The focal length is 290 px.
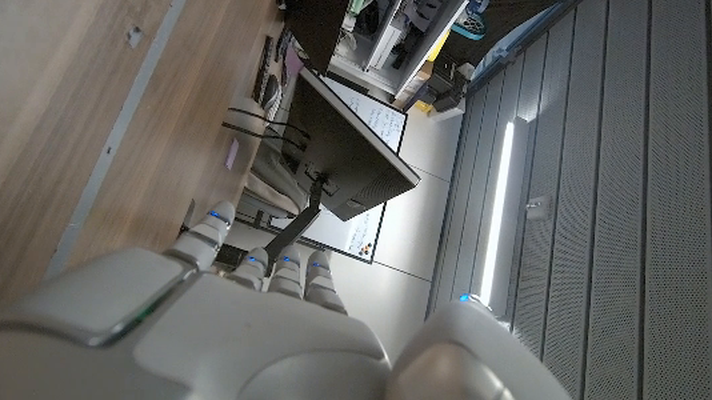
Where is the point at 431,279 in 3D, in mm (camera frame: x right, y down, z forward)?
(649, 643, 2558)

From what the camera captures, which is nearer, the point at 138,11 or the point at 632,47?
the point at 138,11

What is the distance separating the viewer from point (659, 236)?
117.2 centimetres

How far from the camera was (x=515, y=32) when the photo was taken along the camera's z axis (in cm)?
246.0

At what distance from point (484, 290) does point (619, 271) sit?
0.641 metres

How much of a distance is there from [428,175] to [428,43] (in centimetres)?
101.3

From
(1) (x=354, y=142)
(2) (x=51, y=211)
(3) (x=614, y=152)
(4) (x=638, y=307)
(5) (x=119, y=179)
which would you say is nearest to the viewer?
(2) (x=51, y=211)

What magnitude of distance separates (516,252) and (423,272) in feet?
2.895

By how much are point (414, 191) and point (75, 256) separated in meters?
2.572

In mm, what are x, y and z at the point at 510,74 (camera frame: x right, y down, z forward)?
(1211, -910, 2466)

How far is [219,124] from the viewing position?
51.1 centimetres

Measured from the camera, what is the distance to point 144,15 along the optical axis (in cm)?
23.8

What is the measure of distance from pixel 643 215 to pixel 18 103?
1733 mm

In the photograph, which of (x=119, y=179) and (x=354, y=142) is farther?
(x=354, y=142)

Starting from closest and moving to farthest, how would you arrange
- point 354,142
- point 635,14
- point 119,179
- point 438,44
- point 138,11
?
point 138,11, point 119,179, point 354,142, point 635,14, point 438,44

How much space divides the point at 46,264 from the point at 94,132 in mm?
96

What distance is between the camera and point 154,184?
1.108 feet

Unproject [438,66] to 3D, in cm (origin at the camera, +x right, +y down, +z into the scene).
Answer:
(64.9, -98.0, 246.7)

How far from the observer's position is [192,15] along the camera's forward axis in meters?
0.319

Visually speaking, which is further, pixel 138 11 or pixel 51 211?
pixel 138 11

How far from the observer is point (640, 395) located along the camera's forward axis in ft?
3.462

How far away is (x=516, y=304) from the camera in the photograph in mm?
1685

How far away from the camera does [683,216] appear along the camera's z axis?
112.6cm
